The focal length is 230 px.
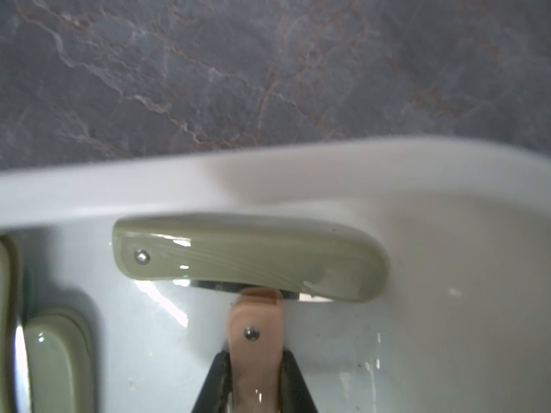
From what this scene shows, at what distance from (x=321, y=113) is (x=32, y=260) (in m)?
0.129

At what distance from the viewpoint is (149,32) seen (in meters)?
0.080

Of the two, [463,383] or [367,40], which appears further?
[463,383]

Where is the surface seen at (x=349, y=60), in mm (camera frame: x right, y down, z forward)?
(27, -51, 89)

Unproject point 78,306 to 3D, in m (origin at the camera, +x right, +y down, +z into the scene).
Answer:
(-0.083, 0.039, 0.089)

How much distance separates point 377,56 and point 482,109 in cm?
4.6

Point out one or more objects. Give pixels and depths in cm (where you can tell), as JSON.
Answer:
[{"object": "olive knife", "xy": [252, 260], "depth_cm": 8.7}, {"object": "peach fruit knife", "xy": [253, 332], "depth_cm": 8.5}, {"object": "box wall", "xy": [143, 190]}]

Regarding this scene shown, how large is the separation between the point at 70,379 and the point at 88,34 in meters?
0.120

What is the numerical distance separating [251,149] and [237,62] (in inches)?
1.18

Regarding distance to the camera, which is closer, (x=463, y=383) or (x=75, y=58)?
(x=75, y=58)

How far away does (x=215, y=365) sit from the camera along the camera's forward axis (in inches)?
3.10

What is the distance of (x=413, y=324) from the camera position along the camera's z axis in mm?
105

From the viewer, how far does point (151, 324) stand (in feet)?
0.306

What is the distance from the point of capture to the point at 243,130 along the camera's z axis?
88 millimetres

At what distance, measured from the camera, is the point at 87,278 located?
8.8cm

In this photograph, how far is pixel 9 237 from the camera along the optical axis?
0.235ft

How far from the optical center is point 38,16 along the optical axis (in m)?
0.076
